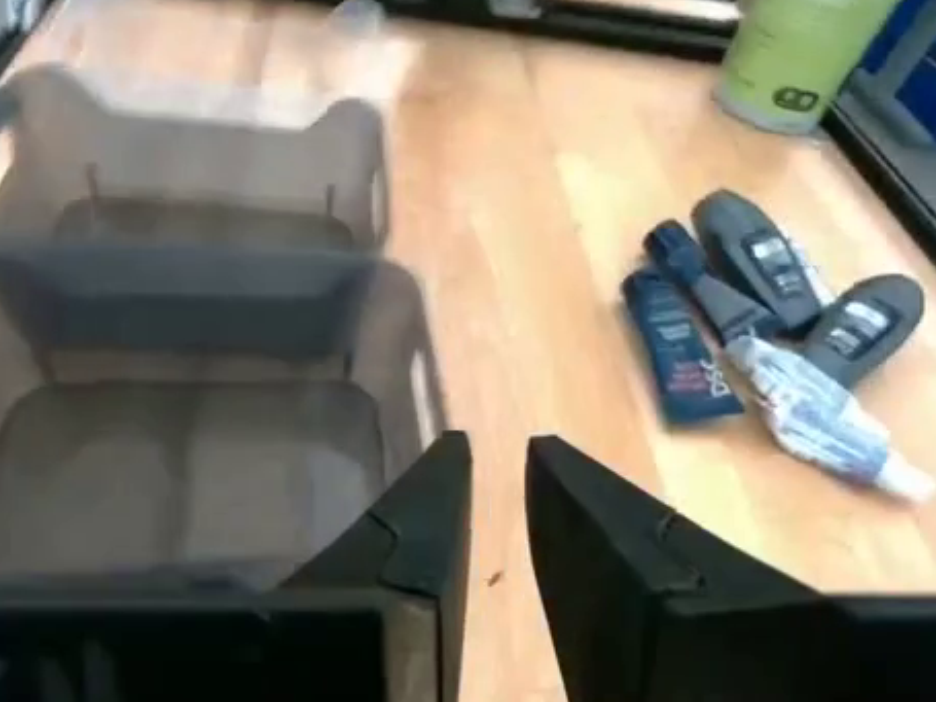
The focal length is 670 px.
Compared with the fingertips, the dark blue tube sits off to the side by 13 centimetres right.
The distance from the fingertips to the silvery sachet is 34 centimetres.
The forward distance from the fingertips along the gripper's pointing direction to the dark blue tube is 27 centimetres.
